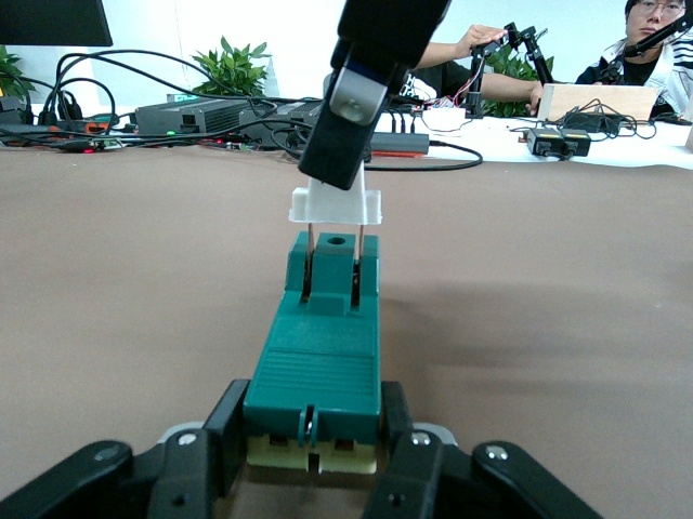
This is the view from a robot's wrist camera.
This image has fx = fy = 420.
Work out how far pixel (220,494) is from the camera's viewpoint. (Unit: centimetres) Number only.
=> 12.4
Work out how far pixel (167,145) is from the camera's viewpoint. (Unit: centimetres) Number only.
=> 64.5
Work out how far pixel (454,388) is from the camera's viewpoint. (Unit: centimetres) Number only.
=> 18.1
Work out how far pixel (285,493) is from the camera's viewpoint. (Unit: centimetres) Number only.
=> 13.5
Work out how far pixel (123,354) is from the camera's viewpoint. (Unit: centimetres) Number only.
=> 19.8
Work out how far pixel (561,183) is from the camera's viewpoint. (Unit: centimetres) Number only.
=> 49.7
